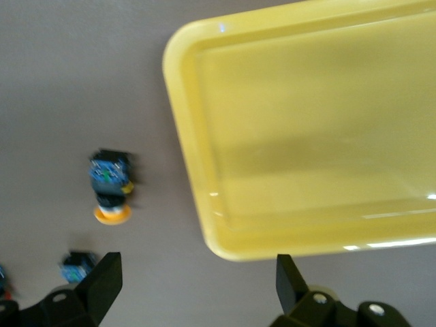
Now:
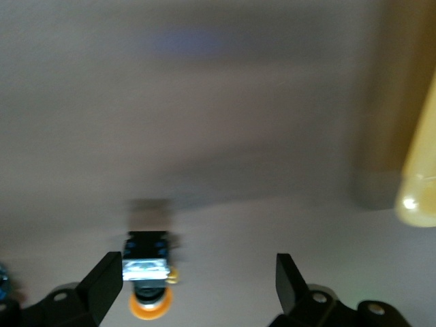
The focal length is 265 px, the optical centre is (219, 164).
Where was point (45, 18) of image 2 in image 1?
[18, 153]
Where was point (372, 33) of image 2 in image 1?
[170, 159]
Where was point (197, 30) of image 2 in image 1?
[84, 157]
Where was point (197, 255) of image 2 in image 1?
hidden
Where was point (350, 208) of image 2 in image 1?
[199, 247]
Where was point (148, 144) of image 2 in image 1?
[71, 206]
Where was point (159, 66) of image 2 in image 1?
[70, 171]
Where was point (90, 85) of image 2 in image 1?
[40, 178]
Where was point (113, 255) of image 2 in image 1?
on the gripper
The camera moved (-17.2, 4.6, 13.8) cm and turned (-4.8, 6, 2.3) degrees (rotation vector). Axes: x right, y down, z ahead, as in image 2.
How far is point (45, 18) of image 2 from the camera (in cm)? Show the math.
Match in image 1: (18, 153)
Lens distortion: small
Without the rotation = (18, 153) rotated by (4.8, -6, -2.3) degrees = (-32, 138)
Disparity in y = 138 - 18 = 120 px
Pixels from centre = 138 - 164 = -26 px
Depth = (focal length * move down - pixels from centre * move ahead) / disparity = (265 * 4.6 - (-26) * 13.8) / 120 = (1219 - (-358.8)) / 120 = 1577.8 / 120 = 13.1 cm
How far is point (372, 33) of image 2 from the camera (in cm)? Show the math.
Match in image 1: (170, 159)
Lens distortion: small
Without the rotation = (170, 159) rotated by (4.8, -6, -2.3) degrees = (140, 139)
Disparity in x = 140 - 372 = -232 px
Pixels from centre = 140 - 219 = -79 px
Depth = (focal length * move right - pixels from centre * move ahead) / disparity = (265 * (-17.2) - (-79) * 13.8) / (-232) = (-4558 - (-1090.2)) / (-232) = -3467.8 / (-232) = 14.9 cm
